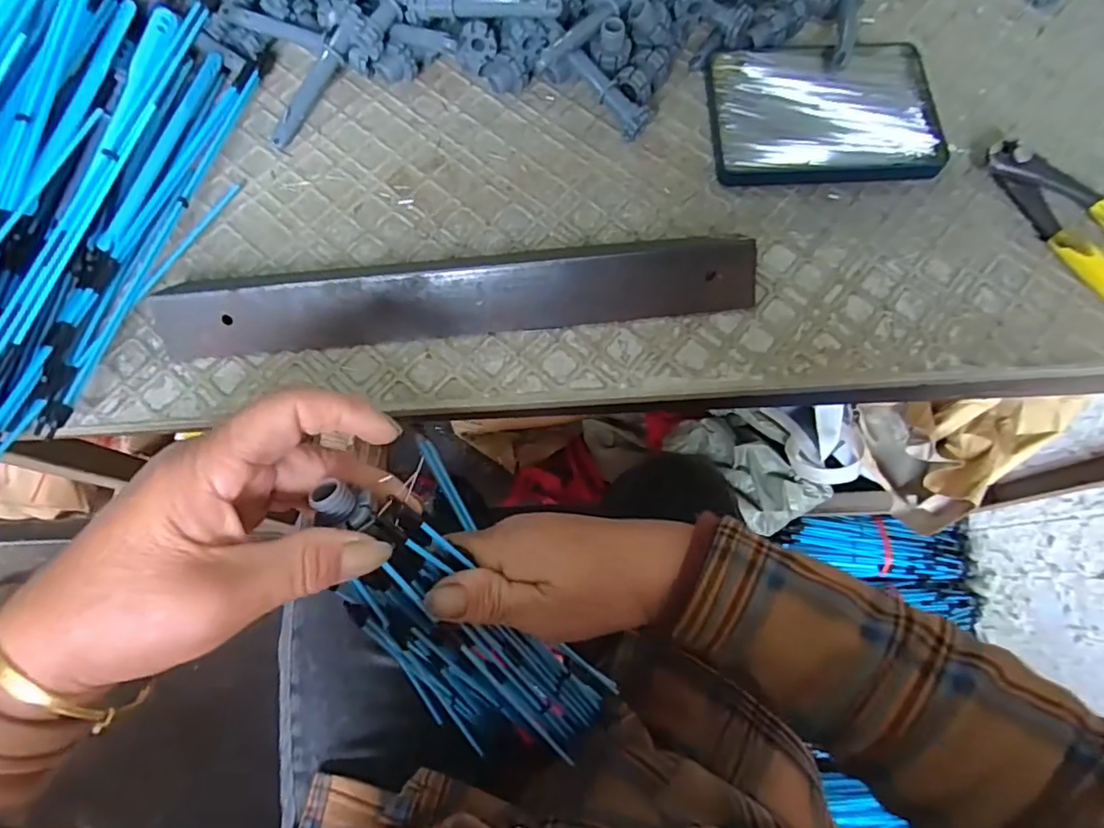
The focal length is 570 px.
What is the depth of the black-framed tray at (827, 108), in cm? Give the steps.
Edge pixels: (709, 119), (936, 109)
Real span: about 13.7 cm
Span in the image = sqrt((936 - 709)^2 + (119 - 109)^2) = 227 px
Distance from the camera = focal length * real span / span in the image = 570 * 13.7 / 227 = 34.4 cm
